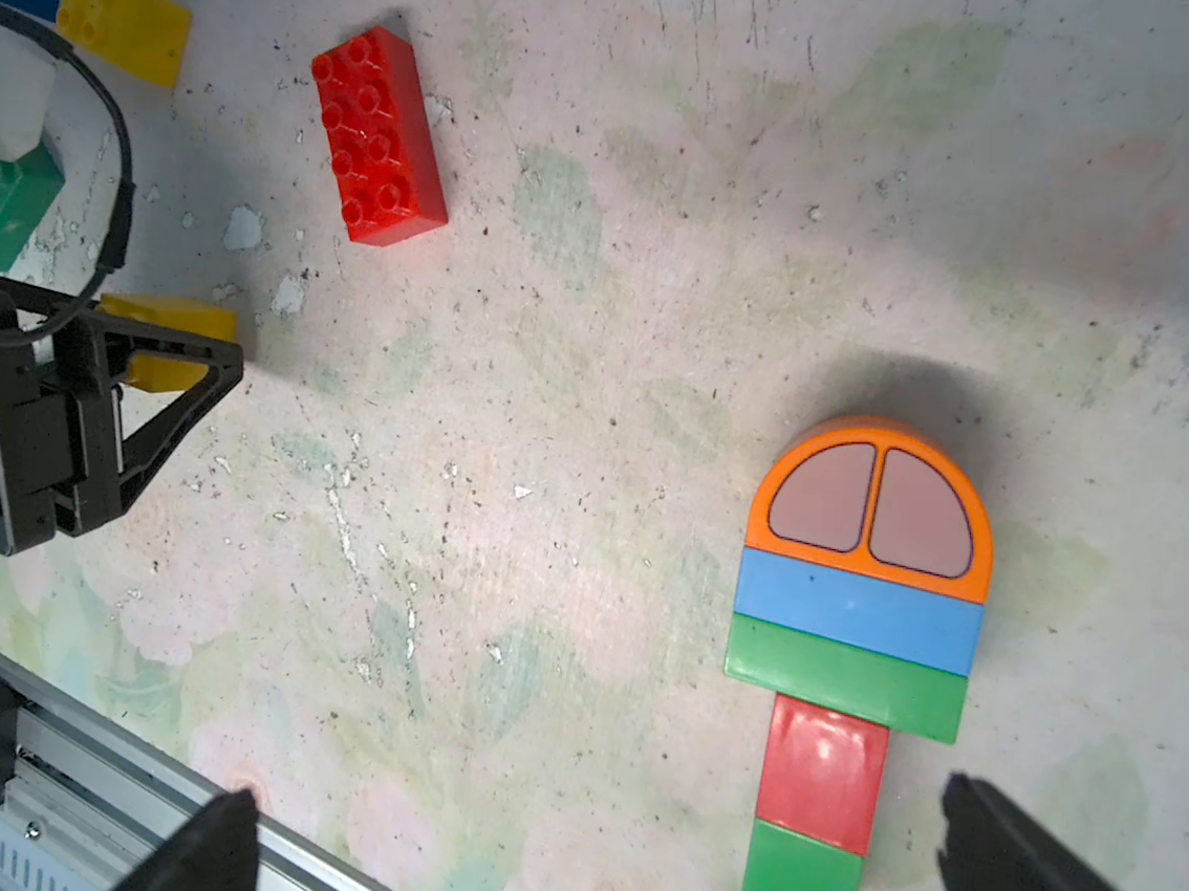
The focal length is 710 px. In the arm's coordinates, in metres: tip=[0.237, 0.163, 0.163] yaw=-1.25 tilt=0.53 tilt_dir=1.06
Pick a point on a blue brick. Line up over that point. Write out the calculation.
Blue brick: at (912, 624)
Going straight down, the gripper lands at: (738, 565)
Offset right in the image ≈ 0.046 m
Offset up in the image ≈ -0.010 m
Image right, in the arm's axes = (cos(yaw), sin(yaw)) = (cos(-1.25), sin(-1.25)) = (0.315, -0.949)
Image up, in the arm's axes = (-sin(yaw), cos(yaw)) = (0.949, 0.315)
Move = offset right * image right + offset up * image up = 0.046 * (0.315, -0.949) + (-0.010) * (0.949, 0.315) = (0.005, -0.047) m
Target = tip + move = (0.237, 0.163) + (0.005, -0.047) = (0.242, 0.116) m
Length of the move = sqrt(0.005^2 + (-0.047)^2) = 0.047 m
Already lined up (within 0.02 m)? 0.047 >= 0.02, so no
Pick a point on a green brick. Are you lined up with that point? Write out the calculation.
Green brick: at (870, 686)
Going straight down, the gripper lands at: (738, 565)
Offset right in the image ≈ 0.037 m
Offset up in the image ≈ -0.028 m
Image right, in the arm's axes = (cos(yaw), sin(yaw)) = (cos(-1.25), sin(-1.25)) = (0.315, -0.949)
Image up, in the arm's axes = (-sin(yaw), cos(yaw)) = (0.949, 0.315)
Move = offset right * image right + offset up * image up = 0.037 * (0.315, -0.949) + (-0.028) * (0.949, 0.315) = (-0.015, -0.044) m
Target = tip + move = (0.237, 0.163) + (-0.015, -0.044) = (0.222, 0.119) m
Length of the move = sqrt((-0.015)^2 + (-0.044)^2) = 0.046 m
Lined up (within 0.02 m)? 0.046 >= 0.02, so no
